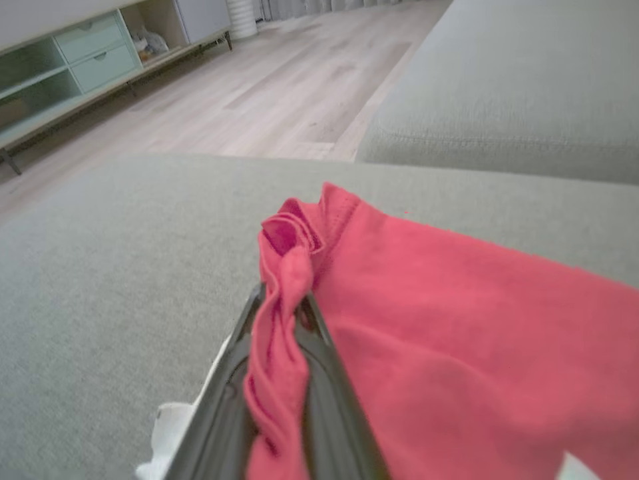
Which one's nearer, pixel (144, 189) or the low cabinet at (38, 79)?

Pixel (144, 189)

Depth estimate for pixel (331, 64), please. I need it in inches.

~74.9 in

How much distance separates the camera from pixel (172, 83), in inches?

~87.3 in

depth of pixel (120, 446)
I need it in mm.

~133 mm

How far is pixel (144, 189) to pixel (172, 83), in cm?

~229.3 cm

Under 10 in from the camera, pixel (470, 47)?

No

